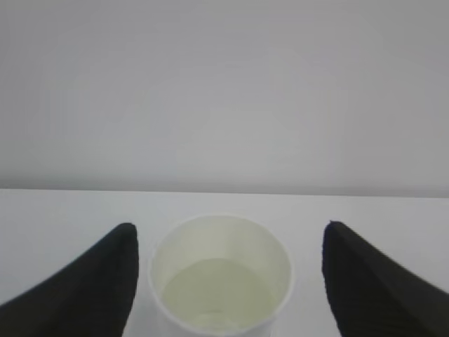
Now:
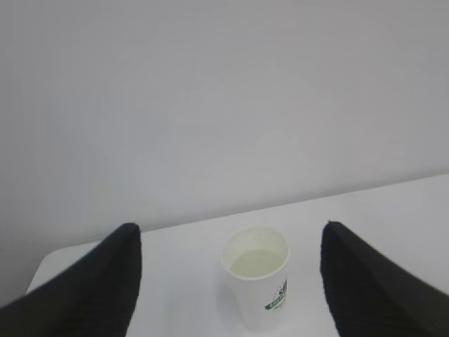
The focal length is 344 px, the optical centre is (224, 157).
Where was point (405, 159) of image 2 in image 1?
[447, 165]
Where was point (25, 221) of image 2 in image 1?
out of view
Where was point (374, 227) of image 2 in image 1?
[400, 253]
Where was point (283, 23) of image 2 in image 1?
out of view
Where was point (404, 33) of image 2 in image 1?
out of view
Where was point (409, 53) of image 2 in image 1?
out of view
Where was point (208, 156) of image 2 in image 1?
[175, 92]
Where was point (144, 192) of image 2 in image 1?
[64, 127]
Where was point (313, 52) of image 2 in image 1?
out of view
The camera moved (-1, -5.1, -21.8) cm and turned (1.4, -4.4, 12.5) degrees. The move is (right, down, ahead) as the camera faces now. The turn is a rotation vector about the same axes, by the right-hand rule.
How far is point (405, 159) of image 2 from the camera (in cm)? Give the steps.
Match in image 1: (447, 165)
Lens distortion: small
With the camera's turn undone = (447, 165) rotated by (-1.4, 4.4, -12.5) degrees = (483, 120)
Disparity in x = 483 - 405 = 78 px
Pixels from centre = 483 - 224 = 259 px
Depth = (focal length × move right - pixels from centre × move ahead) / disparity = (344 × (-1) - 259 × (-21.8)) / 78 = (-344 - (-5646.2)) / 78 = 5302.2 / 78 = 68.0 cm
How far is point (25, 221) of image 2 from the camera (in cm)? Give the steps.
Match in image 1: out of view, so can't triangulate
Depth by eye ≈ 63.6 cm
